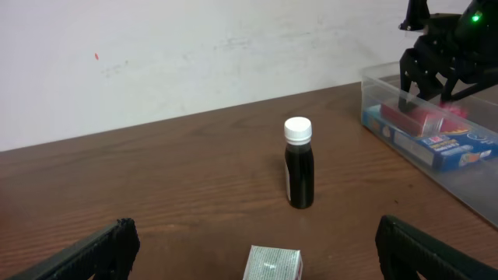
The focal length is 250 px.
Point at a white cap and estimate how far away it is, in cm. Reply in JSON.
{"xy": [298, 124], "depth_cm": 27.6}
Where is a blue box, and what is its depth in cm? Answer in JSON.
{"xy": [448, 151], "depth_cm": 29.2}
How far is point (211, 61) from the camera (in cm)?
56.1
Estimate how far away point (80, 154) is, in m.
0.521
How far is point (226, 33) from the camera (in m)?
0.539
